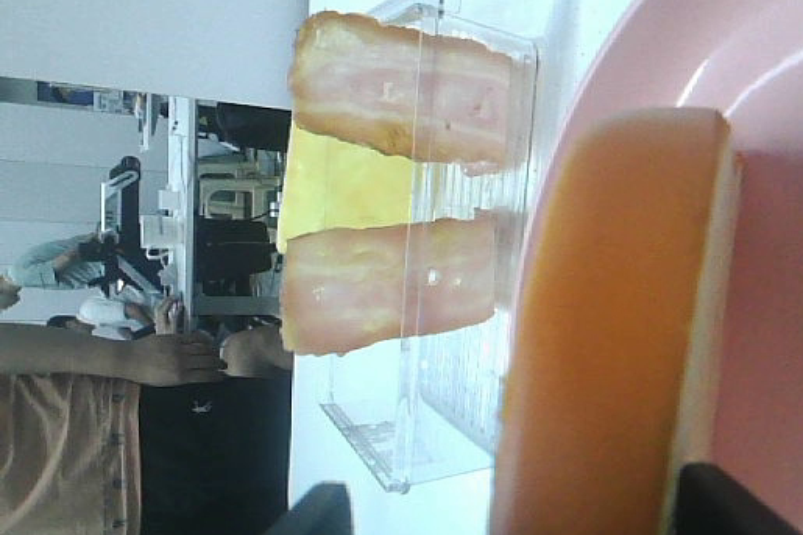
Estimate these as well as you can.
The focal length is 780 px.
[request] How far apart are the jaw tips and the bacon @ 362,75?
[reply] 0.194 meters.
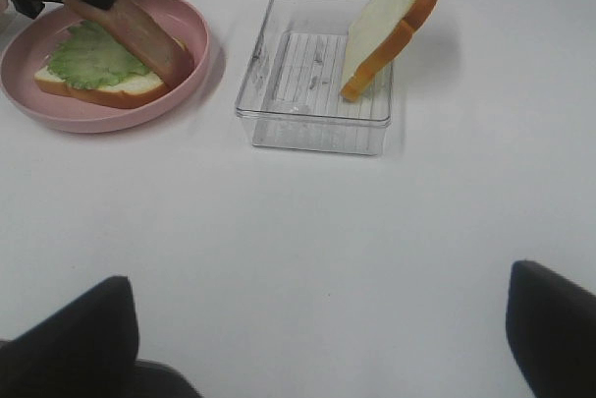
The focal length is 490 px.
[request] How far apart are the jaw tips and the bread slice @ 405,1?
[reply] 0.350 meters.
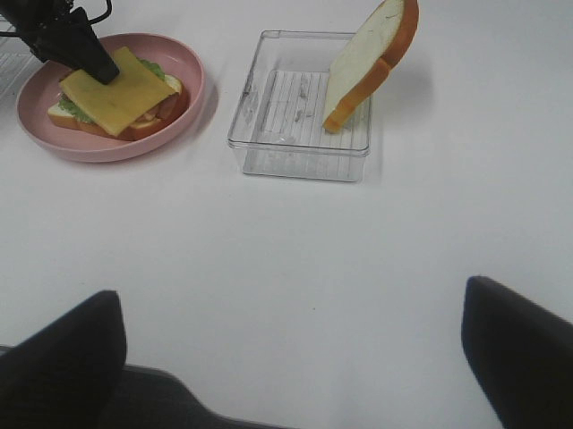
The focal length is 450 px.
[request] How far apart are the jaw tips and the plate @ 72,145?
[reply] 0.434 meters.
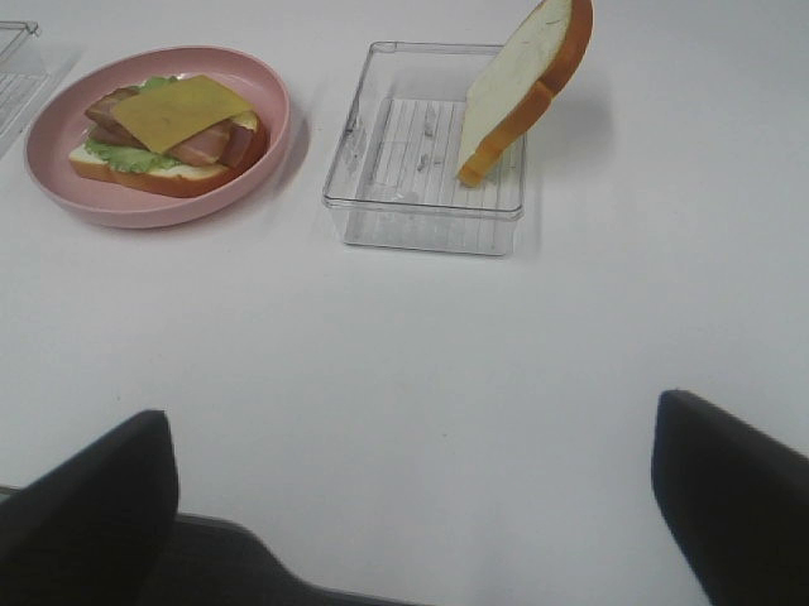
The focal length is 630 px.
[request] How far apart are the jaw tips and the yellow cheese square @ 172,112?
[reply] 0.446 meters.
